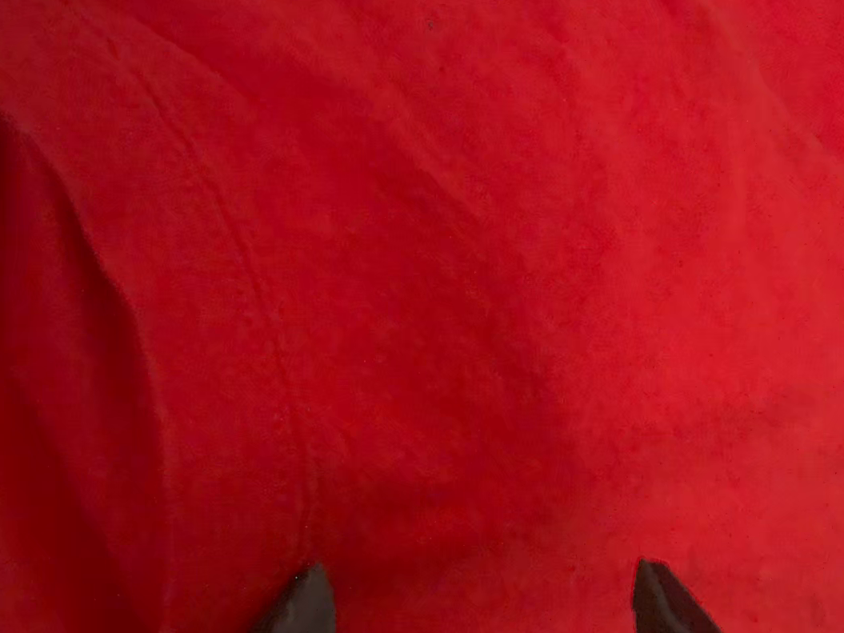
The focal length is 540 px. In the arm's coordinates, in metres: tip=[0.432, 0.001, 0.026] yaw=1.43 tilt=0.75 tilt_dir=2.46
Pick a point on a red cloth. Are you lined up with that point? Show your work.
Red cloth: pixel (349, 181)
Spot straight below the gripper: (442, 574)
Error right in the image ≈ -0.021 m
Error up in the image ≈ 0.074 m
Image right, in the arm's axes = (cos(yaw), sin(yaw)) = (cos(1.43), sin(1.43)) = (0.140, 0.990)
Image up, in the arm's axes = (-sin(yaw), cos(yaw)) = (-0.990, 0.140)
Move = error right × image right + error up × image up = -0.021 × (0.140, 0.990) + 0.074 × (-0.990, 0.140) = (-0.076, -0.010) m
Target = tip + move = (0.432, 0.001) + (-0.076, -0.010) = (0.356, -0.009) m
Distance to move = √((-0.076)² + (-0.010)²) = 0.077 m
Lined up (within 0.02 m)? 0.077 ≥ 0.02, so no
